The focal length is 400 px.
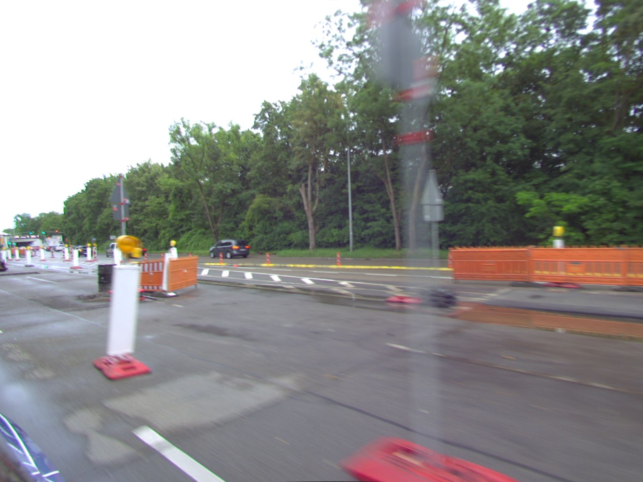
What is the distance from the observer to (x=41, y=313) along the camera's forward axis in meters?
9.73

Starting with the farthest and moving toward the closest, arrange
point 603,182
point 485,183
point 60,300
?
point 485,183, point 603,182, point 60,300

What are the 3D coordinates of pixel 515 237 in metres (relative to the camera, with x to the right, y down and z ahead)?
(11.75, -0.18, 23.86)

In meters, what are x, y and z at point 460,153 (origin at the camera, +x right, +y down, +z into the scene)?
(8.52, -5.19, 24.23)

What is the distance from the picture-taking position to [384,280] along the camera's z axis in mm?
13927

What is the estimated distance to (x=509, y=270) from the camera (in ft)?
36.9

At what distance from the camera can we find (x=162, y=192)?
64491mm

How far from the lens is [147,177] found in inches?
2507

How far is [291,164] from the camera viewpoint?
126ft

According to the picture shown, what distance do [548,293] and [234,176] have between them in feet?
123

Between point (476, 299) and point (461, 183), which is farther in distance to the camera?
point (461, 183)

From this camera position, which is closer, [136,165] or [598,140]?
[598,140]

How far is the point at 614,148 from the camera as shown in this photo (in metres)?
21.9

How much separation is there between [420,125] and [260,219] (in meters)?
37.0

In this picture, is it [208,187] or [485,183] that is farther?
[208,187]

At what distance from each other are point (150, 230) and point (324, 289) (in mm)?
50821

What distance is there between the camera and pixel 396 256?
2673cm

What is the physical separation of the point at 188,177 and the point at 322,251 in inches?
971

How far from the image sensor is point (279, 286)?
1393 cm

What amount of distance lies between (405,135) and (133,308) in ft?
32.6

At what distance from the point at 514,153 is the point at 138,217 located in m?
56.5

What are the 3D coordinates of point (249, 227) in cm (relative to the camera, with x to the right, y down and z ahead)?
(-736, -134, 4124)

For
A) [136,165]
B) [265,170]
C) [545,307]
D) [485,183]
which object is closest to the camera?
[545,307]
